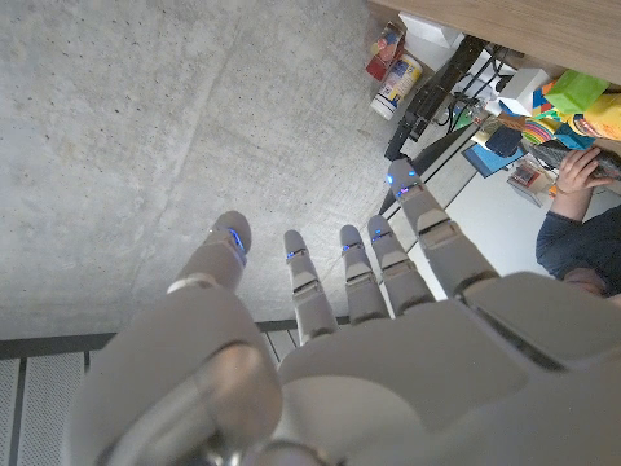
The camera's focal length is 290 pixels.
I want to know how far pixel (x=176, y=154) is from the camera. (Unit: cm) 95.4 centimeters
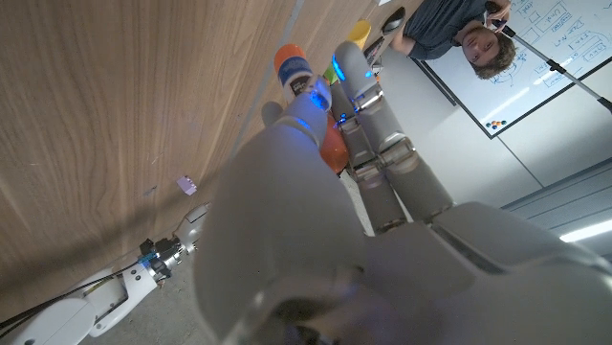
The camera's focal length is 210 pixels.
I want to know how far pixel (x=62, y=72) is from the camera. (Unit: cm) 18.9 centimeters
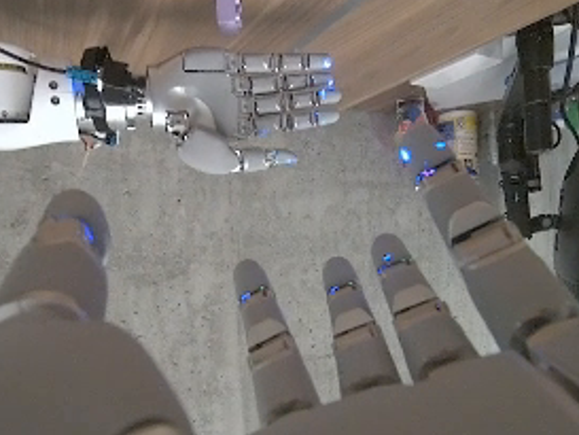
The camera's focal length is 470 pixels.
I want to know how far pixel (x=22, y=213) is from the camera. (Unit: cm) 81.2 centimeters
